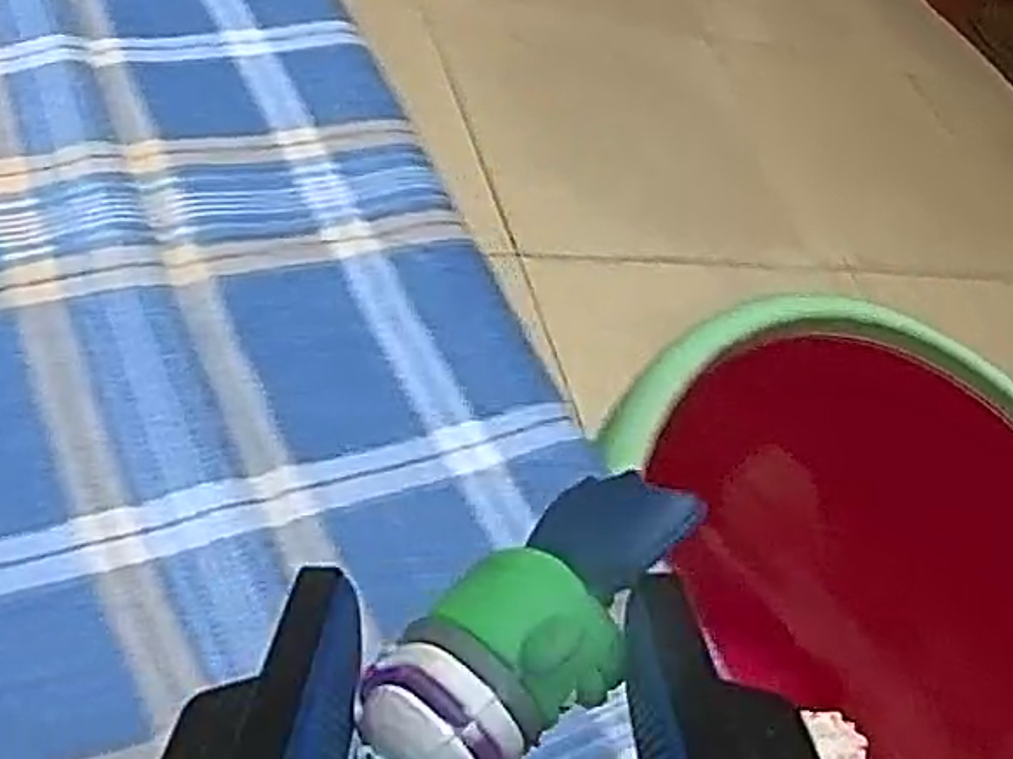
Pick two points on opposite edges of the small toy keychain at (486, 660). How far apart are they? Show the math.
Physical size ≈ 2.0 cm
Opposite edges: (438, 601), (545, 732)
Size in pixels = sqrt((545 - 438)^2 + (732 - 601)^2) = 169 px
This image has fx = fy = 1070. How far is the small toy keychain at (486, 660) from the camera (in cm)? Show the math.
Depth = focal length * physical size / size in pixels = 1070 * 2.0 / 169 = 12.7 cm
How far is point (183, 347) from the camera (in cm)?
23.8
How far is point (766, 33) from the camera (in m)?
1.752
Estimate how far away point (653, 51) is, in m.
1.557
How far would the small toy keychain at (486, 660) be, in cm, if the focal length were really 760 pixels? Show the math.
Depth = focal length * physical size / size in pixels = 760 * 2.0 / 169 = 9.0 cm
